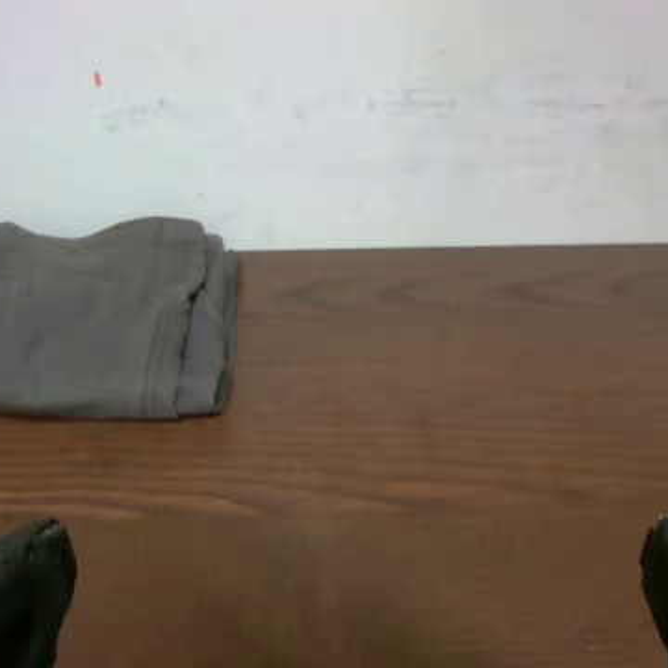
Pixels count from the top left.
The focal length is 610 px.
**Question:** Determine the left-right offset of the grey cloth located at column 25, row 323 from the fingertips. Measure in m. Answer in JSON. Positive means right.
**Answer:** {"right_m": -0.236}

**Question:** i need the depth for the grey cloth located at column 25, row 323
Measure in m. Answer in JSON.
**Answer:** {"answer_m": 0.421}

